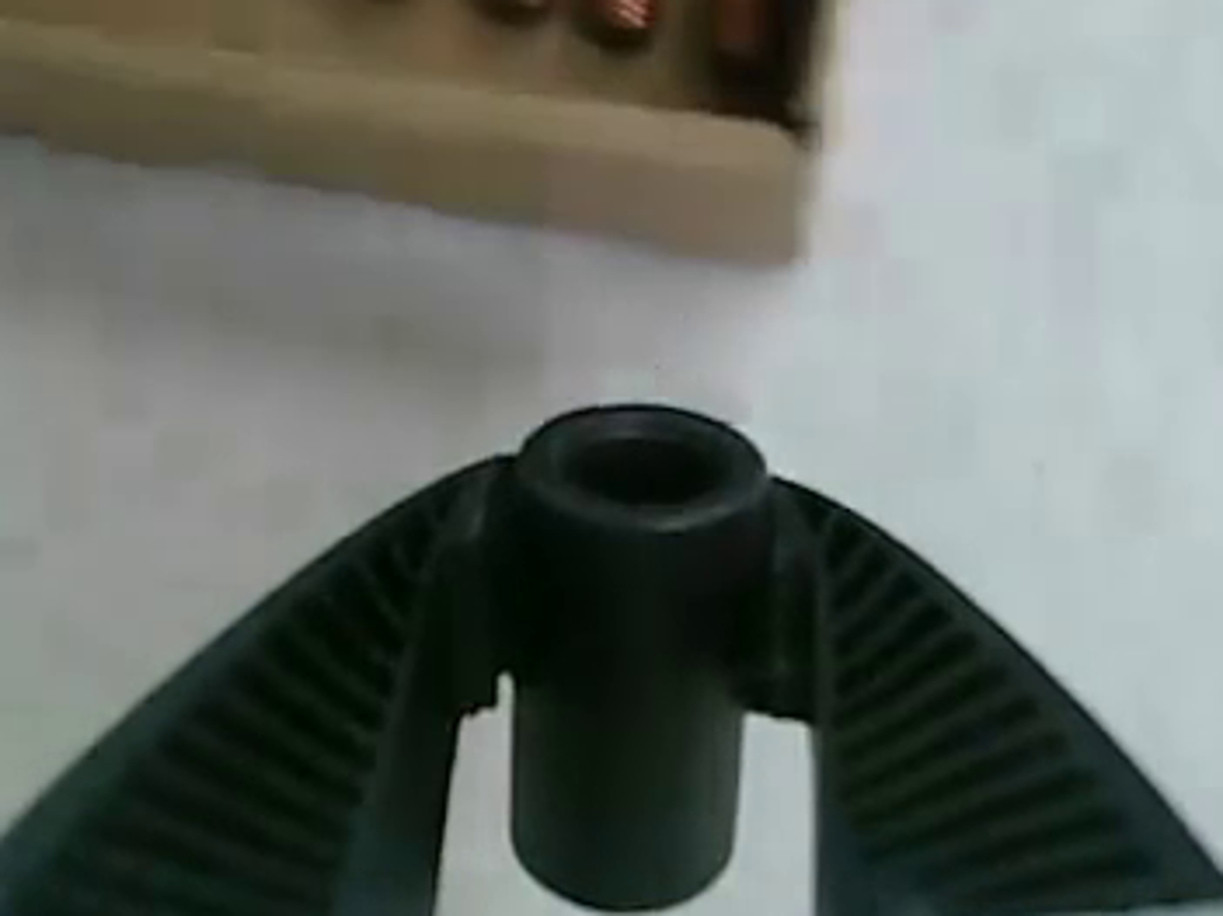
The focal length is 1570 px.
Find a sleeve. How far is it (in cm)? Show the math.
Position in the image: (632, 646)
Endpoints: (577, 902), (671, 409)
Span in the image = sqrt((671 - 577)^2 + (902 - 409)^2) = 502 px
True span: about 4.0 cm
Distance from the camera = focal length * true span / span in the image = 1570 * 4.0 / 502 = 12.5 cm
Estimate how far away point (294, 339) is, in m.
0.19
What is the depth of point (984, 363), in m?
0.19
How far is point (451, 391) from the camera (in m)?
0.19
